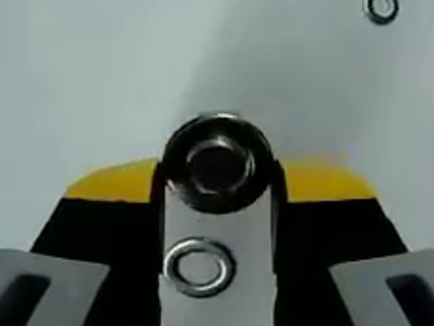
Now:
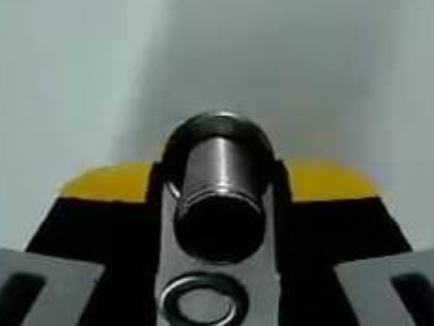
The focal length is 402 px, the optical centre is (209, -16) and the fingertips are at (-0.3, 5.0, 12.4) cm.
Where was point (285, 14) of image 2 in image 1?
[276, 42]
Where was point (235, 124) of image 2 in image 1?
[235, 123]
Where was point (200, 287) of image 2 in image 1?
[197, 251]
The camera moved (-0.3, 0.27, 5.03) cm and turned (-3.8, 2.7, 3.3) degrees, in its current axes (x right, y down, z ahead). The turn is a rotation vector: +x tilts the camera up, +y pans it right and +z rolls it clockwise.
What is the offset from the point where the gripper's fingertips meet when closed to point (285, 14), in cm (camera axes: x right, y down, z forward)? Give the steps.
Same point in image 1: (276, 42)
Lens distortion: small
Without the rotation = (276, 42) rotated by (3.8, -2.7, -3.3) degrees = (259, 11)
Parallax in x = 259 - 285 = -26 px
Pixels from centre = 259 - 209 = 50 px
Depth = (focal length * move right - pixels from centre * move ahead) / parallax = (402 * (-0.3) - 50 * 5.03) / (-26) = (-120.6 - 251.5) / (-26) = -372.1 / (-26) = 14.3 cm
Right of the camera = (x - centre x) * depth / focal length = (285 - 209) * 14.3 / 402 = 2.7 cm
Down from the camera = (y - centre y) * depth / focal length = (14 - (-16)) * 14.3 / 402 = 1.1 cm
Offset = (right, down, depth) - fingertips = (2.7, 1.1, 14.3) - (-0.3, 5.0, 12.4) = (3.0, -3.9, 1.9) cm
Would closing now pinch that exact spot? no
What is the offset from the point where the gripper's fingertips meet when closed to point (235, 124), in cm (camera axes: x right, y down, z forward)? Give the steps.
Same point in image 1: (235, 123)
Lens distortion: small
Without the rotation = (235, 123) rotated by (3.8, -2.7, -3.3) degrees = (223, 92)
Parallax in y = 92 - 124 = -32 px
Pixels from centre = 92 - (-16) = 108 px
Depth = (focal length * move down - pixels from centre * move ahead) / parallax = (402 * 0.27 - 108 * 5.03) / (-32) = (108.54 - 543.24) / (-32) = -434.7 / (-32) = 13.6 cm
Right of the camera ≈ 0.9 cm
Down from the camera ≈ 4.9 cm
Offset = (right, down, depth) - fingertips = (0.9, 4.9, 13.6) - (-0.3, 5.0, 12.4) = (1.2, -0.1, 1.2) cm
Would closing now pinch that exact spot? maybe
